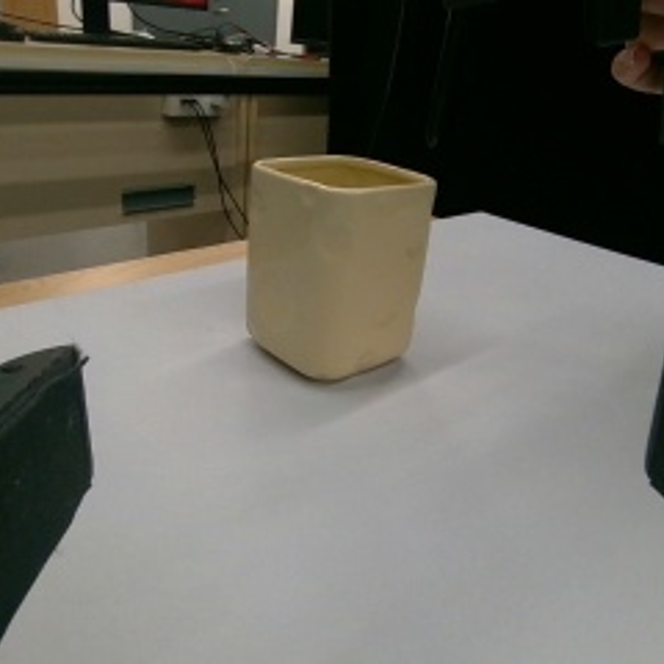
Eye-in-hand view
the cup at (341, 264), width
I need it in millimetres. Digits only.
99
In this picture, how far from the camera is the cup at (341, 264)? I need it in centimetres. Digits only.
29.7
